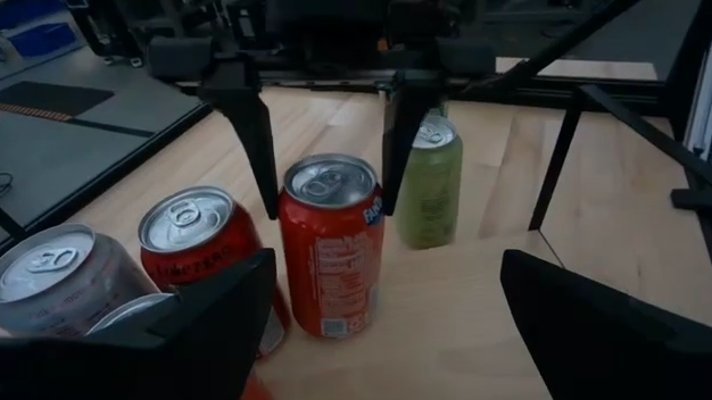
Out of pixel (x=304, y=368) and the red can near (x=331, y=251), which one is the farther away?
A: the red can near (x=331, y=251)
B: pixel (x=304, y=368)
B: pixel (x=304, y=368)
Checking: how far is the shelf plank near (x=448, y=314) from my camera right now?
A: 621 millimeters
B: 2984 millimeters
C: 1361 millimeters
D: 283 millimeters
D: 283 millimeters
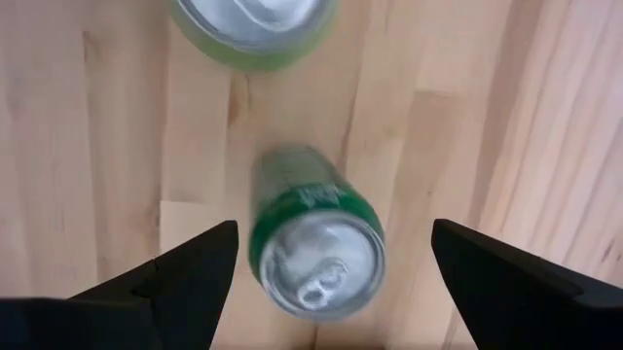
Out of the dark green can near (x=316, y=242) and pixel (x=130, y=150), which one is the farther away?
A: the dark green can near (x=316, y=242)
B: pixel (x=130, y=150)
B: pixel (x=130, y=150)
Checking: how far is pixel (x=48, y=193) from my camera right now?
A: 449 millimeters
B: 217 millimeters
B: 217 millimeters
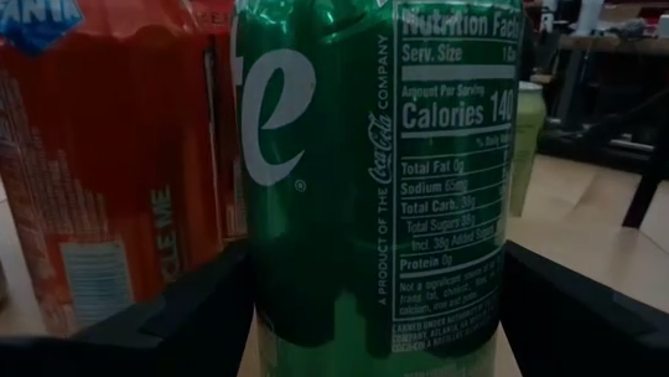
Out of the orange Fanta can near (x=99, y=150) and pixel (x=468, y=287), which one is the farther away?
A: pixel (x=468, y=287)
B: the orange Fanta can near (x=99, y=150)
B: the orange Fanta can near (x=99, y=150)
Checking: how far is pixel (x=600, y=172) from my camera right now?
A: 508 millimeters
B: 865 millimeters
A: 508 millimeters
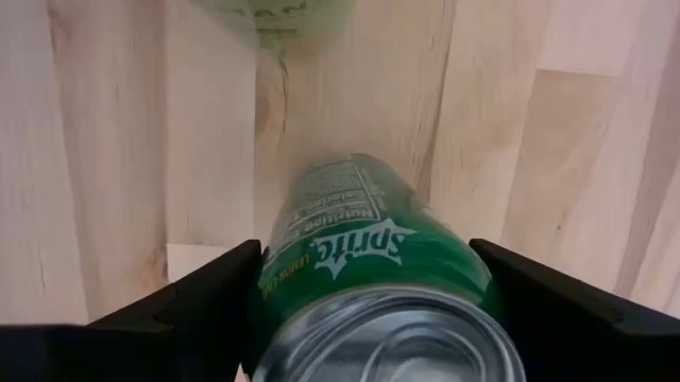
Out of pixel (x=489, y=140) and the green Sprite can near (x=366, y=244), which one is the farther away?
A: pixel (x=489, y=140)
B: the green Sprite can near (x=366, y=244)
A: pixel (x=489, y=140)
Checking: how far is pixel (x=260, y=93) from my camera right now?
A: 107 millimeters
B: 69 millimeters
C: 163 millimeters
C: 163 millimeters
